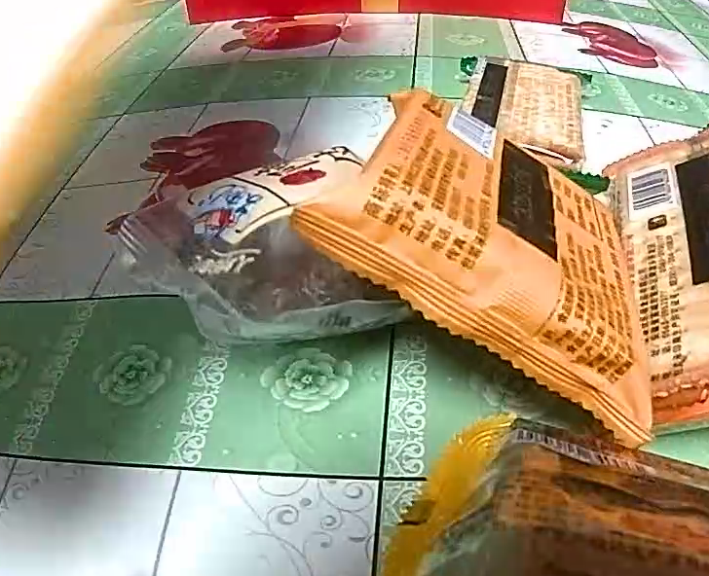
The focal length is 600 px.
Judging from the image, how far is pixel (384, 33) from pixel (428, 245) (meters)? 0.286 meters.
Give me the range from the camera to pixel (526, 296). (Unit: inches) 4.3 inches.
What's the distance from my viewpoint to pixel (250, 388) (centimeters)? 14.9 centimeters.
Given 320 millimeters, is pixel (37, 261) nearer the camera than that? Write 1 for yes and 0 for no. 1
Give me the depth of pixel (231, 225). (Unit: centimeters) 12.9 centimeters.
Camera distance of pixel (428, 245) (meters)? 0.108 meters.
